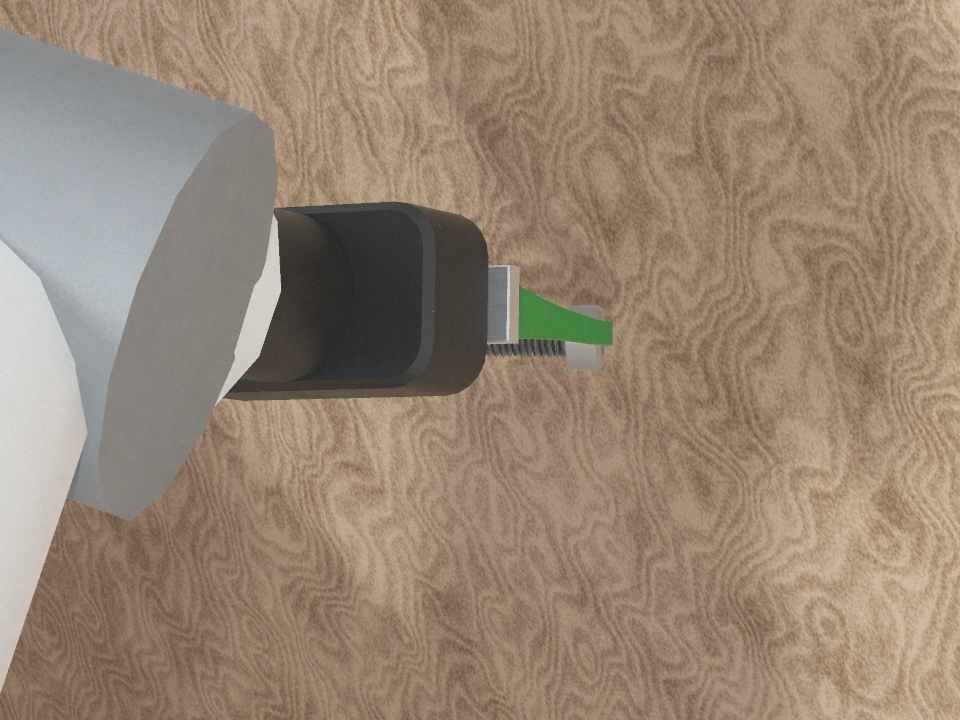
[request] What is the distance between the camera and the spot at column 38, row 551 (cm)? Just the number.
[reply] 83
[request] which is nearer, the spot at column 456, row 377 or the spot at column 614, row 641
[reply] spot at column 456, row 377
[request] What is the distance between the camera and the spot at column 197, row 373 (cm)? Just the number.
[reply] 92
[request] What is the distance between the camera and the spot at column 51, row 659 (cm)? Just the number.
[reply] 171
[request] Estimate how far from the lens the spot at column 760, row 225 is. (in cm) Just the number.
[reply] 111
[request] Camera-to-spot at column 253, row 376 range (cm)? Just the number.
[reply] 100
